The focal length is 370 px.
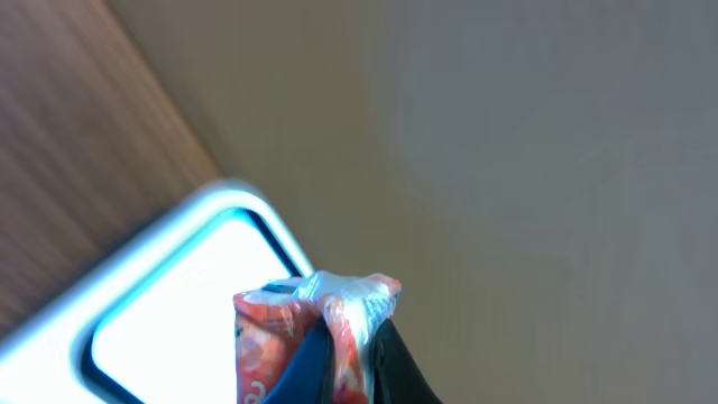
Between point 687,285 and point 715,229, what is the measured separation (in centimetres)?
4.1

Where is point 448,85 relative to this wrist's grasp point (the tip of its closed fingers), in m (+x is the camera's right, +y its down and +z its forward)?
(0.047, -0.093, 0.089)

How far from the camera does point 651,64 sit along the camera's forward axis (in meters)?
0.150

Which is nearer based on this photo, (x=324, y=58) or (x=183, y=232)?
(x=183, y=232)

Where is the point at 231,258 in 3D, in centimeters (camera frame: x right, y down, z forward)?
(-5.3, 2.5, 15.6)

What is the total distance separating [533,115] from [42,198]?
0.238m

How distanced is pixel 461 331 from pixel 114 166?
267 millimetres

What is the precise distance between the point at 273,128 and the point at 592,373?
0.292 m

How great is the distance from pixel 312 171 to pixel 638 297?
0.218 metres

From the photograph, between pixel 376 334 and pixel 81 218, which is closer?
pixel 376 334

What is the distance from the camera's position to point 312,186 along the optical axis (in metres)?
0.256

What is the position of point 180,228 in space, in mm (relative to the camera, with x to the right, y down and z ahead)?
(-68, 11, 141)

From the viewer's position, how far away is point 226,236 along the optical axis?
0.154 metres

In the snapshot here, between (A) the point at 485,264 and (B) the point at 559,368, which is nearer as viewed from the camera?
(A) the point at 485,264

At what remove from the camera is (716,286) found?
0.197 m

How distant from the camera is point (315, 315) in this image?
9.0cm

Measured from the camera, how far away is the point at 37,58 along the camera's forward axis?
17.6 cm

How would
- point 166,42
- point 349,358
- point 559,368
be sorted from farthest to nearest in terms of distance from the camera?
point 559,368 > point 166,42 > point 349,358

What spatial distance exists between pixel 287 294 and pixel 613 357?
266 mm

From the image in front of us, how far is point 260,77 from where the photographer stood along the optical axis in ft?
0.716

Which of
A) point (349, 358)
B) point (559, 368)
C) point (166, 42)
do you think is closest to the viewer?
point (349, 358)

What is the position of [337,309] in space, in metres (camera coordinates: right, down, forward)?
(-0.004, 0.025, 0.083)

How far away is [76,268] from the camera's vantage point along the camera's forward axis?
175mm

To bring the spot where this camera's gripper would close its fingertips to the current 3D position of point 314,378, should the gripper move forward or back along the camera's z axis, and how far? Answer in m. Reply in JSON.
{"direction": "back", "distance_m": 0.032}

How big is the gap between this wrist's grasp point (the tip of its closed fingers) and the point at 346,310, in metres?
0.016

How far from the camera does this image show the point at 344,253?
0.934ft

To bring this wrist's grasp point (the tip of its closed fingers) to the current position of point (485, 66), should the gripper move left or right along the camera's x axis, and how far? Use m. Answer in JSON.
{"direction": "right", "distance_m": 0.062}
